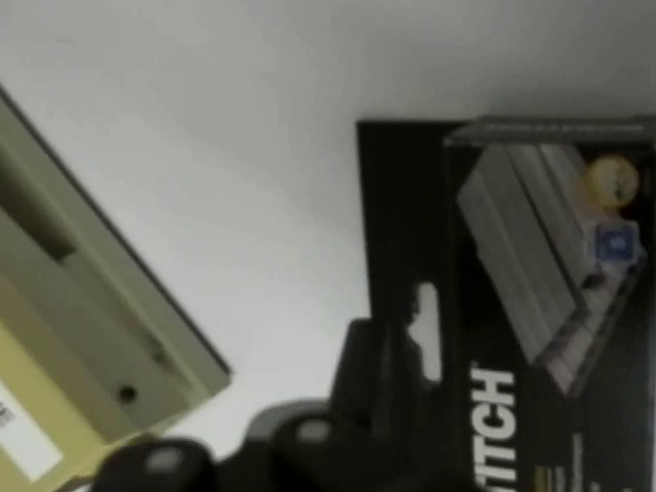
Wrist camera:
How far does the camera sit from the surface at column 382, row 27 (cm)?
19.7 cm
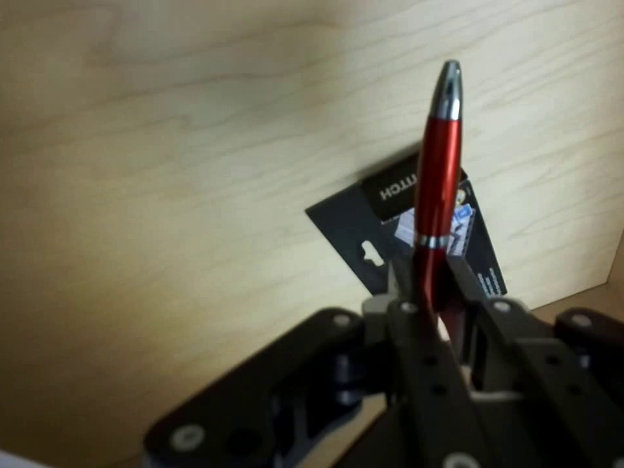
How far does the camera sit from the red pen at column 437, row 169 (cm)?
14.2 cm
